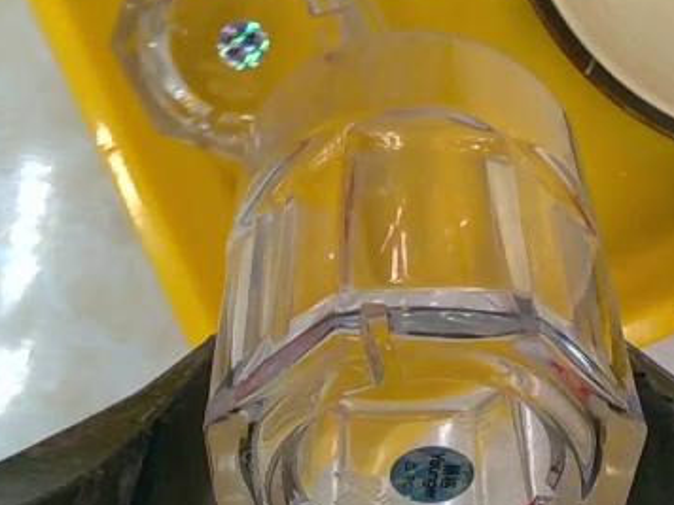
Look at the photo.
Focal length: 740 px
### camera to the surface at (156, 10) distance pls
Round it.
0.20 metres

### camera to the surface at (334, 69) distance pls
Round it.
0.15 metres

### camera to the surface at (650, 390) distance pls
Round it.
0.11 metres

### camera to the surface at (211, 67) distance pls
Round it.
0.20 metres

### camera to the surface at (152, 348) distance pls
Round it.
0.31 metres

